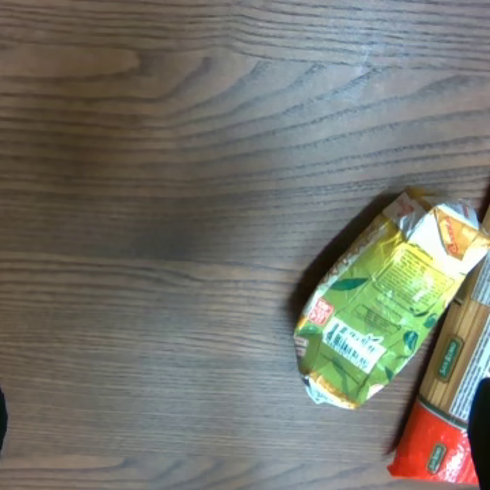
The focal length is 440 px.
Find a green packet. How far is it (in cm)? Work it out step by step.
Pixel: (384, 293)
Edges: (310, 396), (453, 200)
Size in the image = √((453 − 310)² + (396 − 200)²) = 243 px
True size ≈ 14.0 cm
Distance = focal length × true size / size in the image = 440 × 14.0 / 243 = 25.3 cm
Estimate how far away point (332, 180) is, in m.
0.27
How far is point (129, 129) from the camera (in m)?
0.26
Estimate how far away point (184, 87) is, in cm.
25.1
